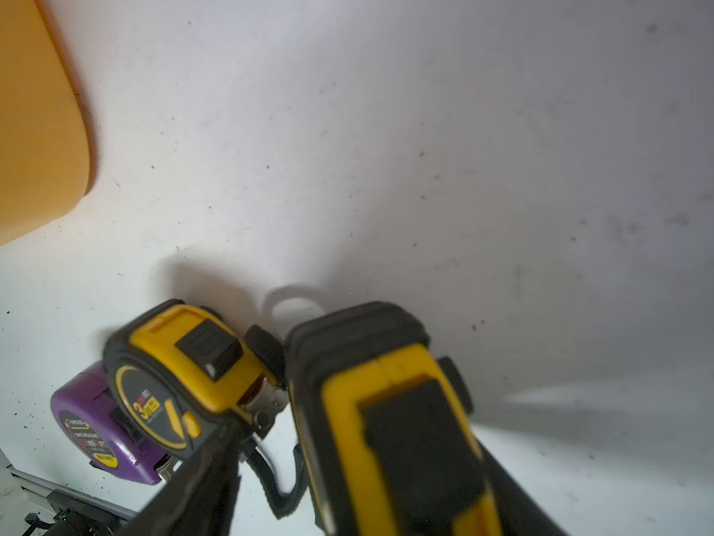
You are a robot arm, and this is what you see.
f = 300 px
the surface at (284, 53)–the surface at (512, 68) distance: 56 mm
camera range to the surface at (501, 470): 80 mm
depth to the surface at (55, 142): 101 mm
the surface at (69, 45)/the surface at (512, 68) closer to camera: the surface at (512, 68)
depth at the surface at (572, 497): 100 mm
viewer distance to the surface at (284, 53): 80 mm
